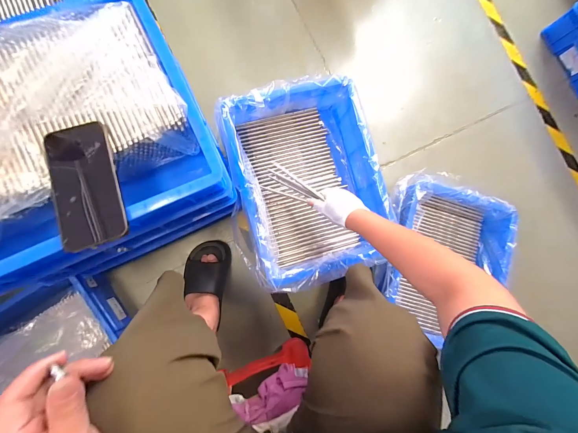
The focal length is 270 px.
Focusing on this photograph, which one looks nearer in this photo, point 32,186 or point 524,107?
point 32,186

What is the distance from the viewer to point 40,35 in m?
0.326

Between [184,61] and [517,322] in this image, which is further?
[184,61]

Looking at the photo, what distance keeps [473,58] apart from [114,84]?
1012 millimetres

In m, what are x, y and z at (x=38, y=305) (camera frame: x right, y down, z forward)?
(-0.669, 0.239, 0.723)

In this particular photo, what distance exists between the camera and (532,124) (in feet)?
2.869

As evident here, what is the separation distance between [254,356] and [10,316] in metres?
0.615

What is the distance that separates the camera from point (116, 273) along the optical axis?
0.687 meters

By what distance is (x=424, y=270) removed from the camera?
398 mm

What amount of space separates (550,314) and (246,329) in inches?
46.38

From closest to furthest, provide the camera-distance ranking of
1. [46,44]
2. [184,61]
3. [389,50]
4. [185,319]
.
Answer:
[46,44]
[185,319]
[184,61]
[389,50]

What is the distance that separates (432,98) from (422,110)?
5.0 cm

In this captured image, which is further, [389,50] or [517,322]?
[389,50]

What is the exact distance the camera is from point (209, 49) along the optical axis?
792 mm

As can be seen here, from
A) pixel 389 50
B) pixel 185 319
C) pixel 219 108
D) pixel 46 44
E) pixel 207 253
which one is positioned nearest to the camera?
pixel 46 44

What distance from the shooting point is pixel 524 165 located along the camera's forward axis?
0.911m

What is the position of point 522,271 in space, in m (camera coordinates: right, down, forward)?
(0.943, 0.223, 1.091)

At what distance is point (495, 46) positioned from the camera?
0.848m

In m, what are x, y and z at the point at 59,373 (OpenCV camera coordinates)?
(-0.186, 0.127, 0.219)

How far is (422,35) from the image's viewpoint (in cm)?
84.7

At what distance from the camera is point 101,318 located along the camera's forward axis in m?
0.598

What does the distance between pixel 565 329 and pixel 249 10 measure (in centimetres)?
158.0

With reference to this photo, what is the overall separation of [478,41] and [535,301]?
3.263ft
